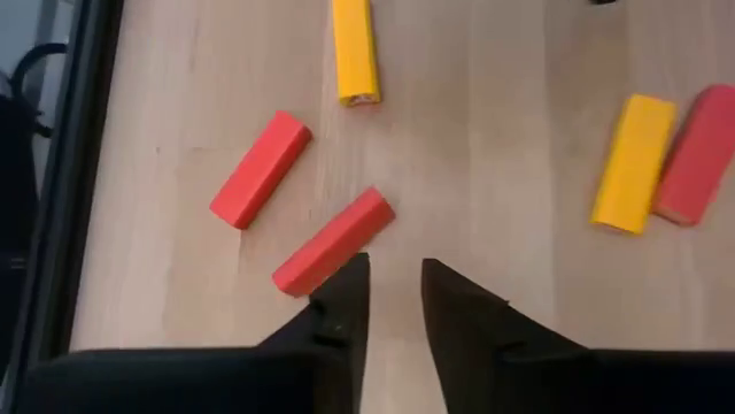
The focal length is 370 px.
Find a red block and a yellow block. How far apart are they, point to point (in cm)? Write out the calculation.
Red block: pixel (333, 240), depth: about 21.1 cm
Yellow block: pixel (353, 48), depth: about 23.0 cm
Difference in the image plane: about 11.8 cm
Depth difference = 23.0 - 21.1 = 1.9 cm
Straight-line distance = sqrt(difference in the image plane^2 + depth difference^2) = sqrt(11.8^2 + 1.9^2) = 12.0 cm
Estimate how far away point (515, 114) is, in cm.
22.4
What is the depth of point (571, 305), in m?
0.204
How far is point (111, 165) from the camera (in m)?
0.259
